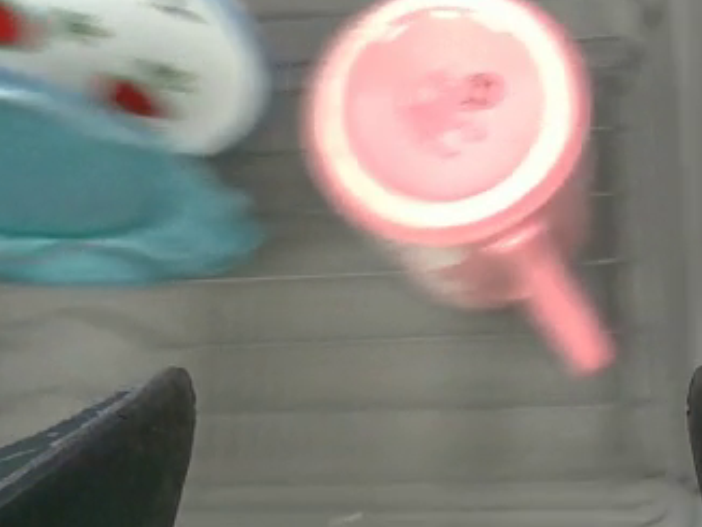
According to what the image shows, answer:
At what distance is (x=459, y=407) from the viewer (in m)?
0.37

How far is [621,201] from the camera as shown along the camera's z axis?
0.37 metres

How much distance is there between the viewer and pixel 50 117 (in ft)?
0.87

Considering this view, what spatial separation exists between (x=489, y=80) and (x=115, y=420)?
172 mm

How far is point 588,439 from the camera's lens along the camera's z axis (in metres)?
0.35

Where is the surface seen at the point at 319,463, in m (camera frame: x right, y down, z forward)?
(-0.013, 0.088, 0.376)

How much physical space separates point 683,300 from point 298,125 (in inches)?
7.85

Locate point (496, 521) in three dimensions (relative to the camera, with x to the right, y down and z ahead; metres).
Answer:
(0.062, 0.110, 0.352)

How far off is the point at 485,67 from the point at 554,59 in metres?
0.02

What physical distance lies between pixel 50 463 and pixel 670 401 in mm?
299

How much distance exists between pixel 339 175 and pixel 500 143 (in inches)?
1.97

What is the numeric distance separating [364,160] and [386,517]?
177 millimetres

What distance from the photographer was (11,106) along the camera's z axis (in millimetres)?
260

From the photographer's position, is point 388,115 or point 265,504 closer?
point 388,115

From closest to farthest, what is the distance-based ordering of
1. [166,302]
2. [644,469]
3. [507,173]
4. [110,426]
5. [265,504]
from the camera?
1. [110,426]
2. [507,173]
3. [644,469]
4. [265,504]
5. [166,302]

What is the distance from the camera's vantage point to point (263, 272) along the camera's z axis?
0.40 metres

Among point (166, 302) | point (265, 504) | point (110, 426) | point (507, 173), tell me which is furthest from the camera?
point (166, 302)

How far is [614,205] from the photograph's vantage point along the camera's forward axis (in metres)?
0.37

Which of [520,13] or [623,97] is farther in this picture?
[623,97]

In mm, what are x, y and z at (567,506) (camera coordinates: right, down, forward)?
(91, 103, 347)

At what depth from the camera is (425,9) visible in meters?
0.26

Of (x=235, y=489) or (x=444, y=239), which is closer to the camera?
(x=444, y=239)

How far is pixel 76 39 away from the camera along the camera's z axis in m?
0.34
